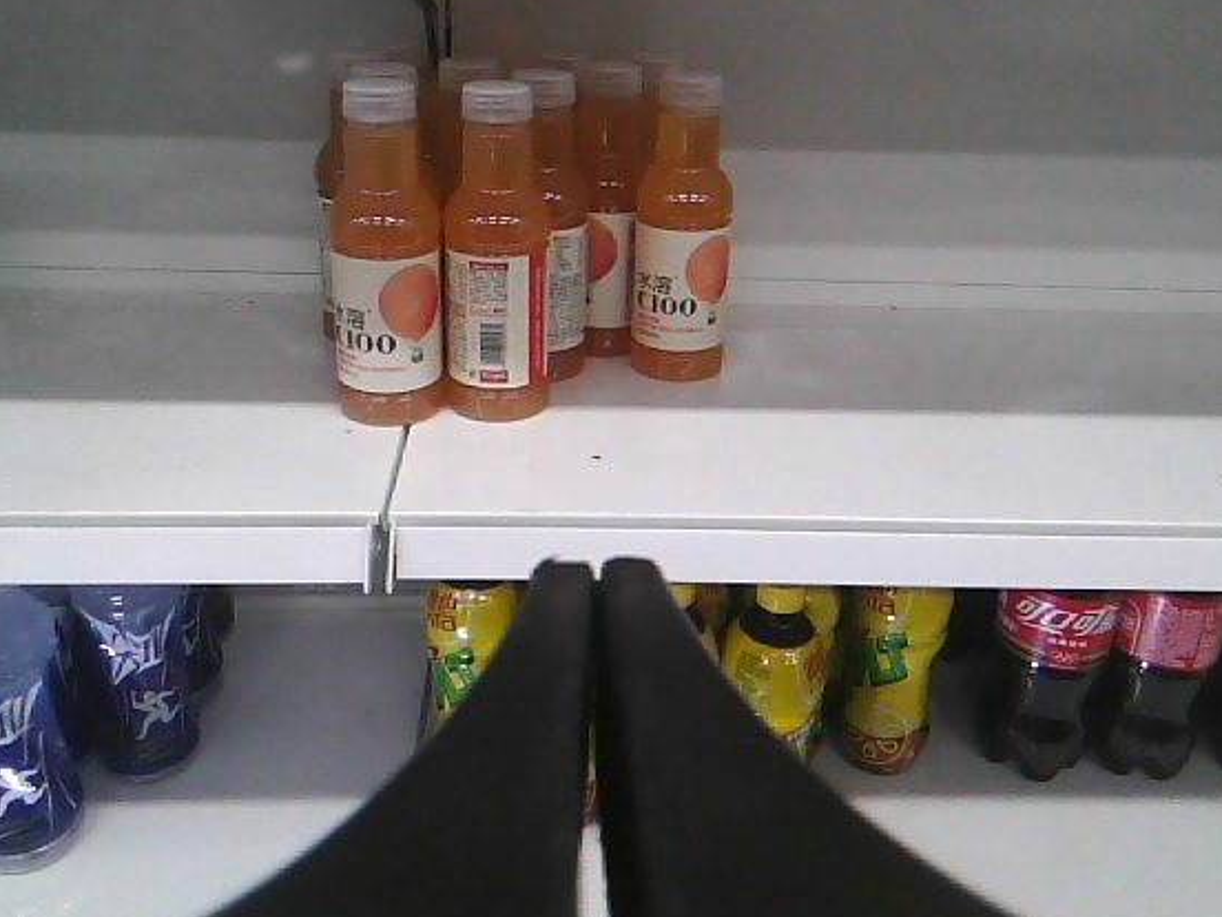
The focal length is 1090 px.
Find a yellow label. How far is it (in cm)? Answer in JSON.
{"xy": [897, 623], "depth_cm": 76.0}
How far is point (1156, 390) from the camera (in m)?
0.747
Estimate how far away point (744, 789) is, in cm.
7.4
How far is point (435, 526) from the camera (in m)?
0.563
